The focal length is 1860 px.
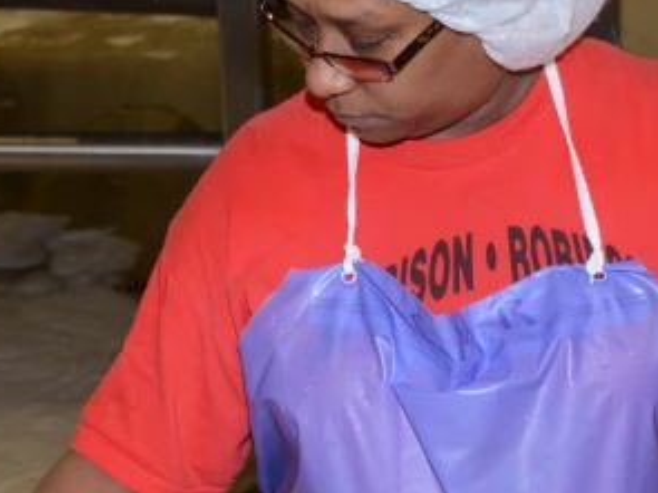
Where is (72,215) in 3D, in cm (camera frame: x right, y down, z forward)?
(-54, -7, 391)

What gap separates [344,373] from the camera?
1212 millimetres

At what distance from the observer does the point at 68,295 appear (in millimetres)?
3496

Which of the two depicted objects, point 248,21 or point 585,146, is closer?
point 585,146

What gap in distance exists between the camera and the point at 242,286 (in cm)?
127

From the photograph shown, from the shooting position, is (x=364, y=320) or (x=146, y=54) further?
(x=146, y=54)

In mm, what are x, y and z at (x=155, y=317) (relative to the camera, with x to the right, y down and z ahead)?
(-121, 50, 1294)

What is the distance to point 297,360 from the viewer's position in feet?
4.03

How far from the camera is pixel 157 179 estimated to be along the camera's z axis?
4.16m

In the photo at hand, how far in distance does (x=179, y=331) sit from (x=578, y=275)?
0.27 meters

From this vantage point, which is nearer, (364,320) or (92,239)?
(364,320)

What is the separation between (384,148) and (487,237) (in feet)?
0.31

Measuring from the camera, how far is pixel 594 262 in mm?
1222

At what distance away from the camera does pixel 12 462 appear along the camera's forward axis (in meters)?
2.88

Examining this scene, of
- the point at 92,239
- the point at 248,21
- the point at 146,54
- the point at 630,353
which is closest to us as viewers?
the point at 630,353

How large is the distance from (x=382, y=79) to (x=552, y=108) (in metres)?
0.15

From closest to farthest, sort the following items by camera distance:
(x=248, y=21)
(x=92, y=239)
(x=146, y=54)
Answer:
(x=248, y=21)
(x=92, y=239)
(x=146, y=54)

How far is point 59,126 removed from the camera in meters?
4.40

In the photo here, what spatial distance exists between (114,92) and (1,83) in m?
0.32

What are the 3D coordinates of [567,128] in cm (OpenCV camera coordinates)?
(16, -8, 127)

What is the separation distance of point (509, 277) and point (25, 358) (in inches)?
82.9

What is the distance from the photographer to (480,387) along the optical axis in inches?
47.1

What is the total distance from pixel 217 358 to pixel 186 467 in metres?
0.08
